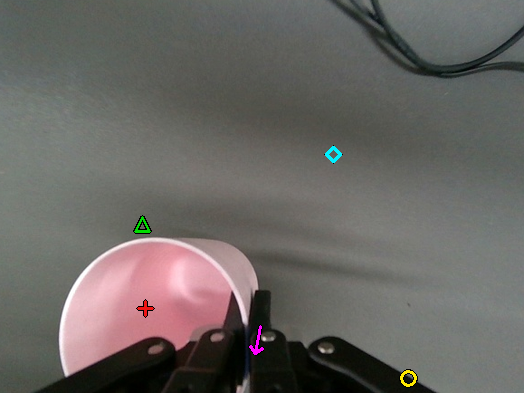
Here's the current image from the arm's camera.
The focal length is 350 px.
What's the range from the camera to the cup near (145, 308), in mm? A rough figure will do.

206 mm

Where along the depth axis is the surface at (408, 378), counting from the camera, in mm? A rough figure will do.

95 mm

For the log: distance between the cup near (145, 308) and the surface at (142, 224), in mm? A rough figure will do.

76 mm

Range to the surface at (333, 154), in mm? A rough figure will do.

248 mm

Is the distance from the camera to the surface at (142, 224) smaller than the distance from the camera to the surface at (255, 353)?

no

